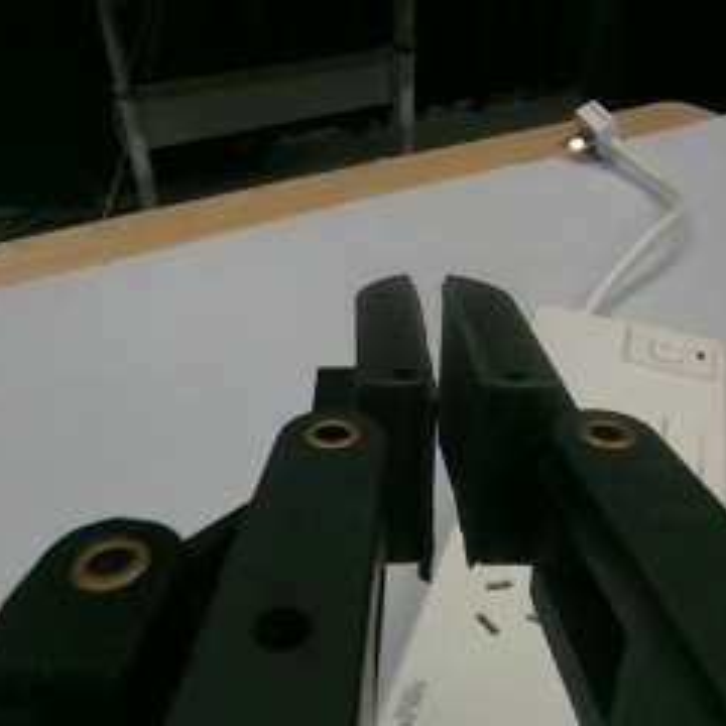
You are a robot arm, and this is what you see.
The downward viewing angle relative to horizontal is 38 deg.
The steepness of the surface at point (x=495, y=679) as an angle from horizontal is 0 deg.
